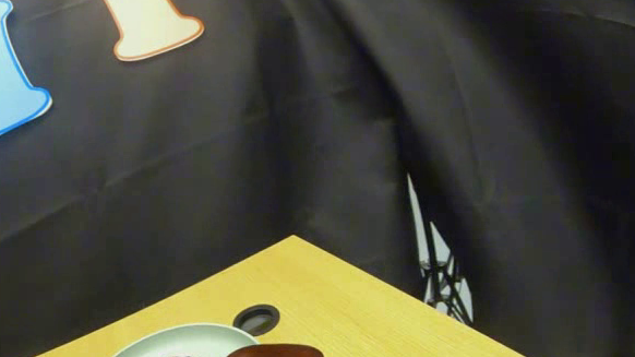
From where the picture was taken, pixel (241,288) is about 0.391 m away.
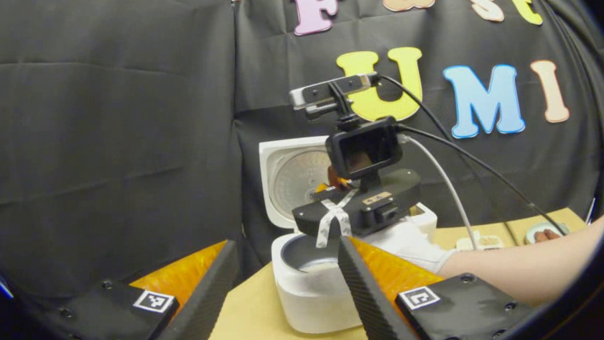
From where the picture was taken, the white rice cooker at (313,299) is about 0.352 m away.
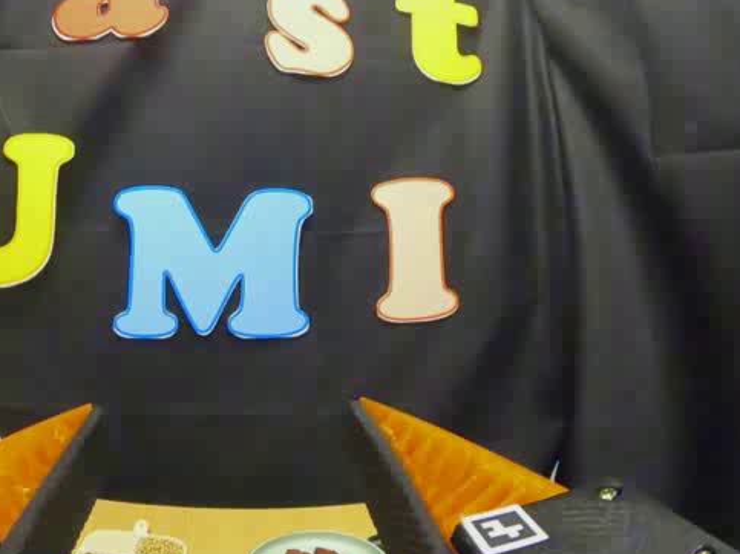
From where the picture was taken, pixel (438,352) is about 0.953 m away.
